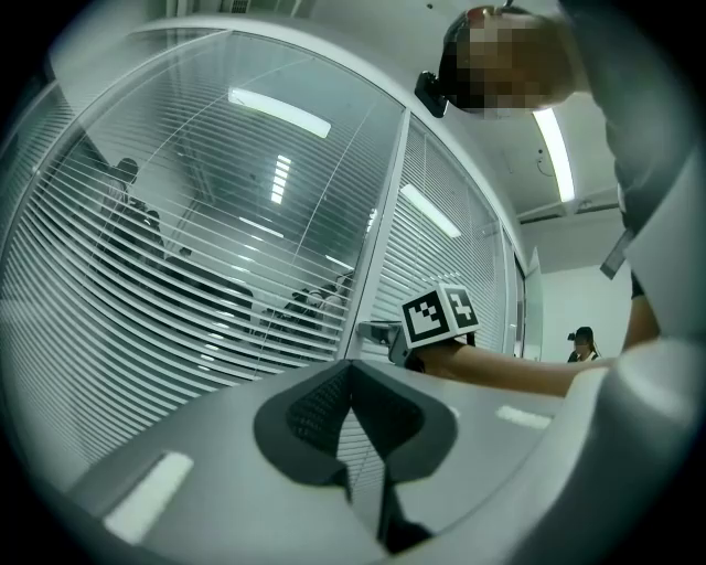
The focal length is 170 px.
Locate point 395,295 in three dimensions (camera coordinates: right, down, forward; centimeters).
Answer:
(11.2, 3.6, 44.4)

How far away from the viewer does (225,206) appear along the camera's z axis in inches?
10.61

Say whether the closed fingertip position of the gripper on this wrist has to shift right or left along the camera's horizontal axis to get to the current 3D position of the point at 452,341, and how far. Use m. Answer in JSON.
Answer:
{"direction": "right", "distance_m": 0.111}

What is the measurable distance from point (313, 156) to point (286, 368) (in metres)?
0.521

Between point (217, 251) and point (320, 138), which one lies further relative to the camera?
point (320, 138)

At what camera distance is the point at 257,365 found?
258 mm

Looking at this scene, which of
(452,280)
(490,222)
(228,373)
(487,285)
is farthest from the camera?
(490,222)

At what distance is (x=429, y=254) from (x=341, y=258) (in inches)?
13.85

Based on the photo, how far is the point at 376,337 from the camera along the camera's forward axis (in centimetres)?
26.5

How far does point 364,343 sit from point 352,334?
0.051 m

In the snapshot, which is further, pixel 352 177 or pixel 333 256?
pixel 352 177

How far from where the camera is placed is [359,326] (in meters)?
0.327

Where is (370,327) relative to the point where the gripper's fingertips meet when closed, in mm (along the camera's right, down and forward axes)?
(20, 25, 172)

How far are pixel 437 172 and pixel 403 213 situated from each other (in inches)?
20.05

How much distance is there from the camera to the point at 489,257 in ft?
3.124

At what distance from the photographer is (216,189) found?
0.855 feet

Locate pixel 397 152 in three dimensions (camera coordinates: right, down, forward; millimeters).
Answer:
(169, -503, 539)

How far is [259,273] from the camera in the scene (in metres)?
0.293

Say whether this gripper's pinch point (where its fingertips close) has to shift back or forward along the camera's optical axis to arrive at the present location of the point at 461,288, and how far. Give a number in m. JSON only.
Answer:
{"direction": "forward", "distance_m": 0.092}

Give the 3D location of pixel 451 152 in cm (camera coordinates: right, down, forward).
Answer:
(68.5, -91.0, 89.4)

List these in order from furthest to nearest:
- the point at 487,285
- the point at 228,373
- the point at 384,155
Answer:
the point at 487,285 → the point at 384,155 → the point at 228,373

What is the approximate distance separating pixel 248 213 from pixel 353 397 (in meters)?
0.362

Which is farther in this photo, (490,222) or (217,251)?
(490,222)

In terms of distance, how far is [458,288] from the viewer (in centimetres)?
19.9

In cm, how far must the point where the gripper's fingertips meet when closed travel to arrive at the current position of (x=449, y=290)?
14.0

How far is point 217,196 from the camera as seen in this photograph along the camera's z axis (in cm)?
26.2

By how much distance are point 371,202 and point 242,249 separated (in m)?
0.361
